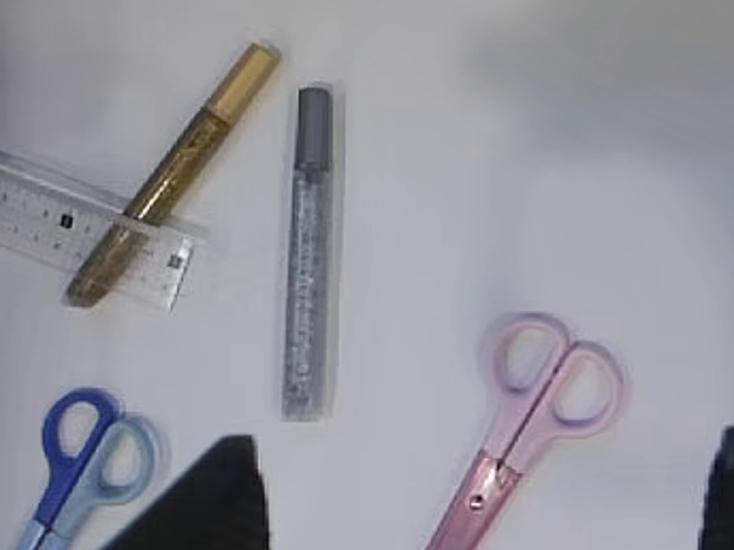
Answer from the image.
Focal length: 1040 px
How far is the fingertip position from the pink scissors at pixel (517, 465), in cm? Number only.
27.3
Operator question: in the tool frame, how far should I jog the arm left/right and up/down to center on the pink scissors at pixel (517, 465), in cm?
right 1.8, down 16.3
